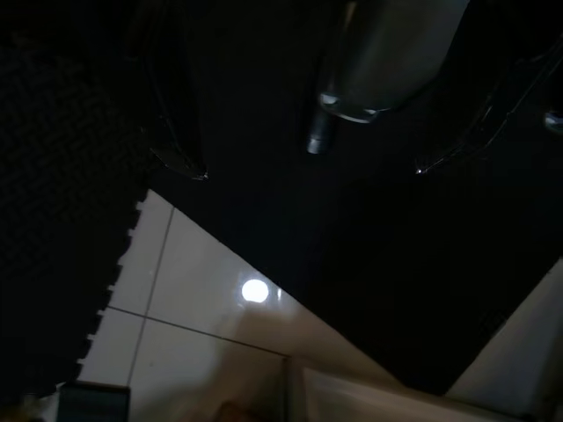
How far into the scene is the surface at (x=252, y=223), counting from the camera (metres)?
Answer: Maybe 0.654 m.
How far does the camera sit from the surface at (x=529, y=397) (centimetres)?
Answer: Around 72.4 cm.
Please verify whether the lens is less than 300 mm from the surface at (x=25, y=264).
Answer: No.
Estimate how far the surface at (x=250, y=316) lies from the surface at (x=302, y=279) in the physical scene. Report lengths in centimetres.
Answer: It comes to 12.5 cm.
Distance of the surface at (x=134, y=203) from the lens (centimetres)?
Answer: 63.1 cm from the camera.
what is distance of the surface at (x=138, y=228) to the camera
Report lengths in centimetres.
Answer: That's 65.0 cm.
